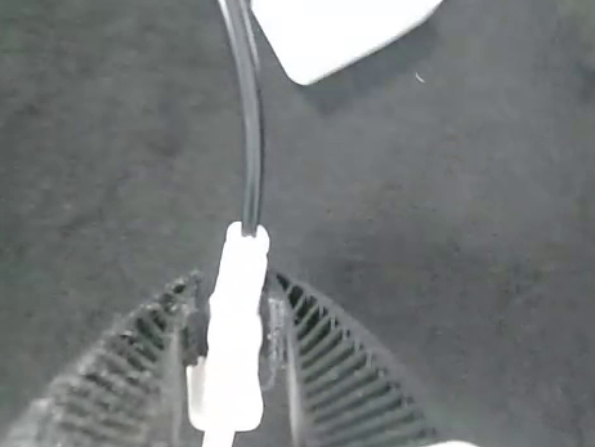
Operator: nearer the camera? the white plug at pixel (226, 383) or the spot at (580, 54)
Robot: white plug at pixel (226, 383)
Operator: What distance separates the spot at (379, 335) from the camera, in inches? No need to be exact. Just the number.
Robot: 7
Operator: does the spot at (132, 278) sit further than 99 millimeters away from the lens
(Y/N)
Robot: Y
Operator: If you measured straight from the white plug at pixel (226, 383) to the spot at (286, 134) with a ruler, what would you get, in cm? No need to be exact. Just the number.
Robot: 9
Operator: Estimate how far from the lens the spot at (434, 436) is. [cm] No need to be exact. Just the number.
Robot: 9
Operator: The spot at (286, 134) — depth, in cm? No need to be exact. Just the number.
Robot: 18
